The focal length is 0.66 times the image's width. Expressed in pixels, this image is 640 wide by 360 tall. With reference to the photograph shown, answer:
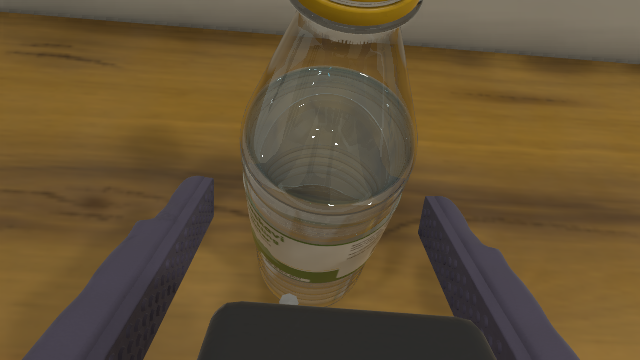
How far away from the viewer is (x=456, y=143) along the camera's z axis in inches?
12.77

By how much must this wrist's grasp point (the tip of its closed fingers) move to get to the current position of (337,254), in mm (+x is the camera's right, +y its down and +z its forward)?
(7, 19, 0)

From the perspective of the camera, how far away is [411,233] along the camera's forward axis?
0.935ft

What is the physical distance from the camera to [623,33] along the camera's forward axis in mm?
356

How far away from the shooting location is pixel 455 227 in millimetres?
142

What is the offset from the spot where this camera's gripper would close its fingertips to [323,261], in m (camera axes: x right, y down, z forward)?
(0.002, 0.023, 0.005)

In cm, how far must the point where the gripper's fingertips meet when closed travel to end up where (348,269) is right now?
4.1

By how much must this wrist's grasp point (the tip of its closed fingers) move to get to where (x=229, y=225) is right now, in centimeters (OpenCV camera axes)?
(-5.8, 1.9, 11.0)

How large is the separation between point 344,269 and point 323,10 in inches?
4.91

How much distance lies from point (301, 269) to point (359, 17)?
0.121 metres

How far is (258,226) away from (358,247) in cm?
4.1

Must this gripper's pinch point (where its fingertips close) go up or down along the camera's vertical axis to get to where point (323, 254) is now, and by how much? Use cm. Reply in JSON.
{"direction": "down", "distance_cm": 1.9}

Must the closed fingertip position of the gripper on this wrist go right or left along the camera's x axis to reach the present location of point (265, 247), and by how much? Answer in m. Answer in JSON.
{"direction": "left", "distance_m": 0.023}

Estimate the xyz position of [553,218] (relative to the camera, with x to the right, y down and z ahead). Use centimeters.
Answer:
(16.2, 2.7, 29.9)

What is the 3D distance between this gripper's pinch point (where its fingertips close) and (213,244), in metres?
0.126

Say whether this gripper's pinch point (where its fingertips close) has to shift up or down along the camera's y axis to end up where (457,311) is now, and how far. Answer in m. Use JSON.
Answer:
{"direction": "down", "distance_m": 0.028}

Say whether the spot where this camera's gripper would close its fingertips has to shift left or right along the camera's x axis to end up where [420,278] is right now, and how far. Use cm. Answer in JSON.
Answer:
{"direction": "right", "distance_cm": 6.4}

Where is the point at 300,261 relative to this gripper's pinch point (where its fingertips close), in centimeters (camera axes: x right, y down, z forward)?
(-0.7, 2.3, 0.8)

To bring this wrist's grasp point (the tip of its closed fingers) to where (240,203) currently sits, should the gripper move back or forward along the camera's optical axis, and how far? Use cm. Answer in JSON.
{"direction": "forward", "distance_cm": 11.8}

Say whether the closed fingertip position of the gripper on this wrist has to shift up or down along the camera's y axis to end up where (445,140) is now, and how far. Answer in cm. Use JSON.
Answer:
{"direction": "up", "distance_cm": 4.0}
